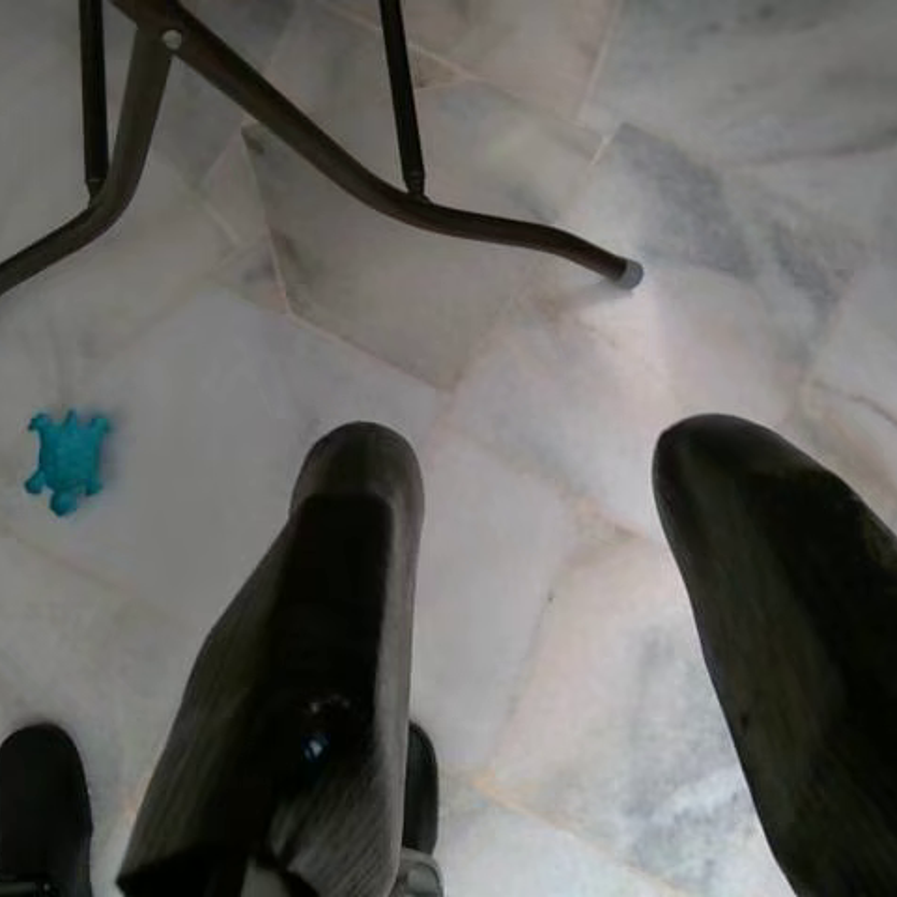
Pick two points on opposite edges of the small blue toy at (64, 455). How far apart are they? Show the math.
Physical size: about 9.3 cm
Edges: (57, 514), (71, 409)
Size in the image = sqrt((71 - 57)^2 + (514 - 409)^2) = 106 px
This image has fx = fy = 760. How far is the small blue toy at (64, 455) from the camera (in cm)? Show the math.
Depth = focal length * physical size / size in the image = 760 * 9.3 / 106 = 66.7 cm
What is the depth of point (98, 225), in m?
0.56
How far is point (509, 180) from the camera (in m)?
0.75
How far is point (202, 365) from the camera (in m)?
0.69
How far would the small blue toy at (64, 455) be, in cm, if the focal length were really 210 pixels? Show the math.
Depth = focal length * physical size / size in the image = 210 * 9.3 / 106 = 18.4 cm
